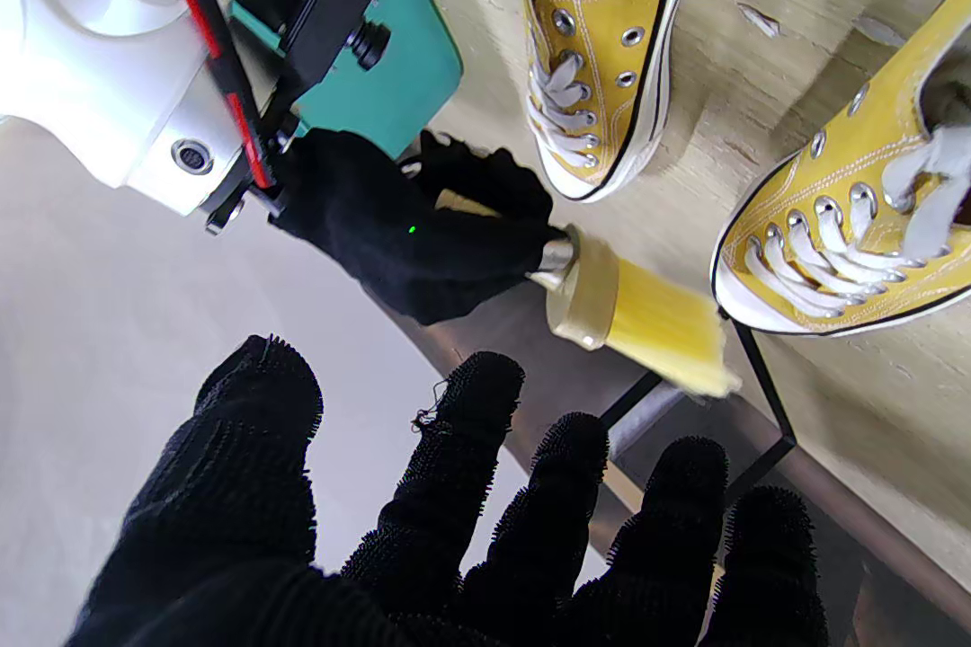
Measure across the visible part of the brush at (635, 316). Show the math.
Actual span ≈ 9.1 cm
Opposite edges: (539, 267), (724, 362)
Apparent span = √((724 − 539)² + (362 − 267)²) = 208 px
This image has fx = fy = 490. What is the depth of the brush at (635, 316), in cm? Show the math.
Depth = focal length × actual span ÷ apparent span = 490 × 9.1 ÷ 208 = 21.4 cm
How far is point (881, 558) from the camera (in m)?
0.421
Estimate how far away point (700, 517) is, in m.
0.105
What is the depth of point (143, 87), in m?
0.150
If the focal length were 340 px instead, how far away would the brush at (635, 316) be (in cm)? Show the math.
Depth = focal length × actual span ÷ apparent span = 340 × 9.1 ÷ 208 = 14.9 cm
